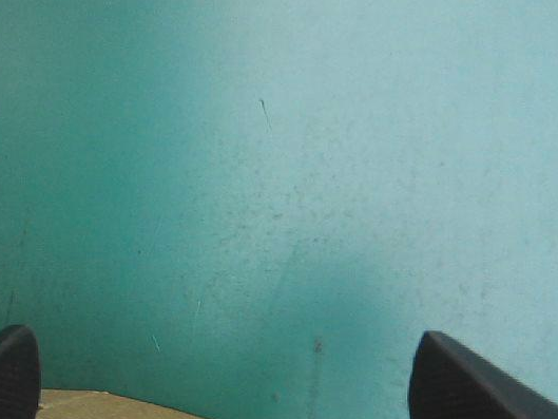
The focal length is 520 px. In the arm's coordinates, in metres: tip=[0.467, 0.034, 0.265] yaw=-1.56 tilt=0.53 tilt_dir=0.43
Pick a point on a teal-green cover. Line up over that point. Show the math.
Teal-green cover: pixel (229, 200)
Going straight down, the gripper lands at: (294, 321)
Error right in the image ~ -0.038 m
Error up in the image ~ 0.070 m
Image right, in the arm's axes = (cos(yaw), sin(yaw)) = (cos(-1.56), sin(-1.56)) = (0.011, -1.000)
Image up, in the arm's axes = (-sin(yaw), cos(yaw)) = (1.000, 0.011)
Move = error right * image right + error up * image up = -0.038 * (0.011, -1.000) + 0.070 * (1.000, 0.011) = (0.070, 0.039) m
Goal = tip + move = (0.467, 0.034) + (0.070, 0.039) = (0.537, 0.073) m
Distance to move = sqrt(0.070**2 + 0.039**2) = 0.080 m
Lined up already (within 0.02 m)? 0.080 >= 0.02, so no
